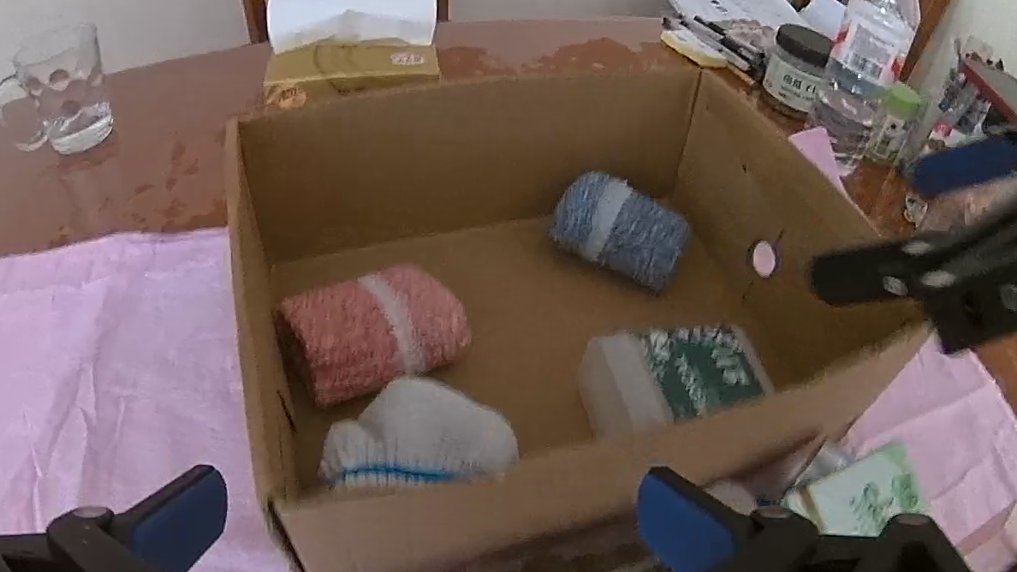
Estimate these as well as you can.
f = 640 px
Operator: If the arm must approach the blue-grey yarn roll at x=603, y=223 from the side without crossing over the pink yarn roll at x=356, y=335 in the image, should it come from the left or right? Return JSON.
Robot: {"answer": "right"}
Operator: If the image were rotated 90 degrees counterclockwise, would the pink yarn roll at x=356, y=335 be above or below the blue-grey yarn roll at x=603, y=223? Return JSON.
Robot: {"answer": "below"}
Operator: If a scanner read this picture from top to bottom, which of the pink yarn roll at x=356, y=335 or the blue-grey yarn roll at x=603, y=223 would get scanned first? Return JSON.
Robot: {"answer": "the blue-grey yarn roll"}
